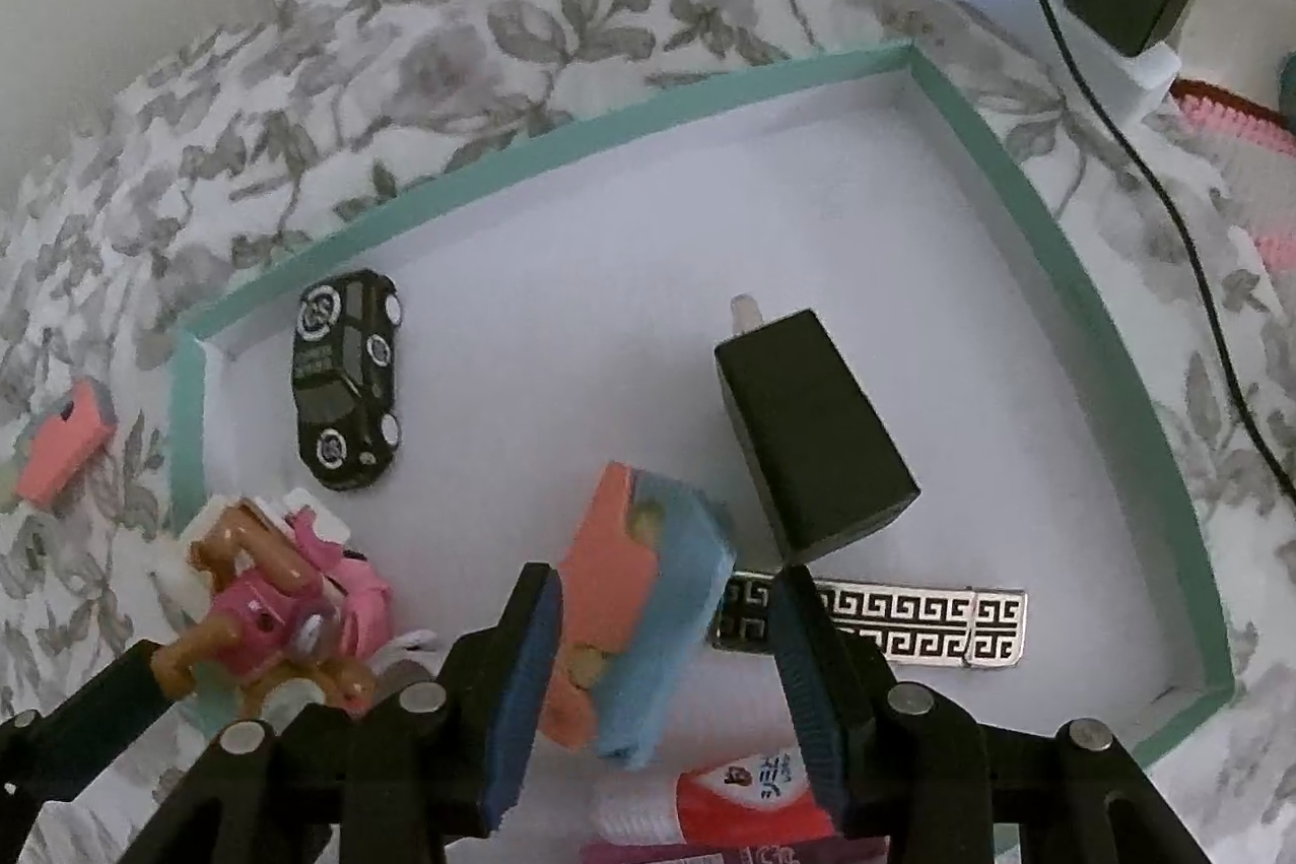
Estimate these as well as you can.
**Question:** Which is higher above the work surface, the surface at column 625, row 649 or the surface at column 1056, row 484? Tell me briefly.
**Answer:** It's the surface at column 625, row 649.

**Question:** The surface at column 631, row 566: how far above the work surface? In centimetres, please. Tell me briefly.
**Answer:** It's 2.2 centimetres up.

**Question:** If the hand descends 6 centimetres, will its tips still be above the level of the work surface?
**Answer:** no

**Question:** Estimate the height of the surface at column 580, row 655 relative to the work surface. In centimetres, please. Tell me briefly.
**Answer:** Its height is 2.3 centimetres.

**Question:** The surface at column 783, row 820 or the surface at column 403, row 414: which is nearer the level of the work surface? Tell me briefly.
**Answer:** It's the surface at column 403, row 414.

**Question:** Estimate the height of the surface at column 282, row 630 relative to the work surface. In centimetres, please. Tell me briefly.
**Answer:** Its height is 5.5 centimetres.

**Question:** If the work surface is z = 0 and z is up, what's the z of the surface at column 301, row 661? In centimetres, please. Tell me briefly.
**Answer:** It's 5.2 centimetres up.

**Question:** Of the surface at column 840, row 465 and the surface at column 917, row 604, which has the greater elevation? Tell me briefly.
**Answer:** It's the surface at column 840, row 465.

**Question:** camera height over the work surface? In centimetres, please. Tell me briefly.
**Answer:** It's 17.1 centimetres up.

